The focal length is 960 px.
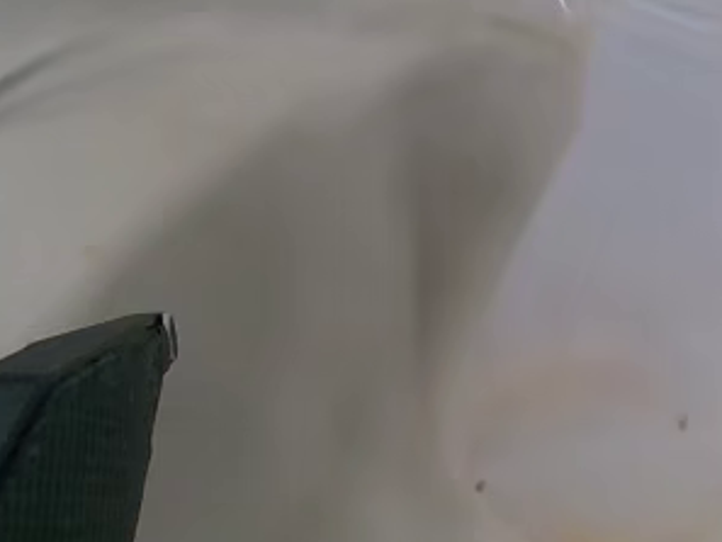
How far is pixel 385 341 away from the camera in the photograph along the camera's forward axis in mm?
274

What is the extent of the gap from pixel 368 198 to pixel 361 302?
0.191ft

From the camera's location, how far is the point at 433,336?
0.27m

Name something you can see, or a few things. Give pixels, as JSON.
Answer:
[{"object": "bottle", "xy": [669, 263]}]

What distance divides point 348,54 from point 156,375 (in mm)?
335

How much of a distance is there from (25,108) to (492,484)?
0.24 metres

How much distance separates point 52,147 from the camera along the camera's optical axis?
1.176 feet

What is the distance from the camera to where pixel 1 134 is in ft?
1.20

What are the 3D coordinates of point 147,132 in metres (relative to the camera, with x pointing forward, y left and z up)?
(0.368, 0.079, 0.052)

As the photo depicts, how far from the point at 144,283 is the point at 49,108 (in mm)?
118

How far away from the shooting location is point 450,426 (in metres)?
0.25

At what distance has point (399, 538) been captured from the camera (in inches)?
8.75

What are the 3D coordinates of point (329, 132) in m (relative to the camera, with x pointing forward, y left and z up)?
(0.368, 0.012, 0.053)

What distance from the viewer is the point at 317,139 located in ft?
1.20

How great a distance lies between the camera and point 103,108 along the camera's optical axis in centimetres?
38.1
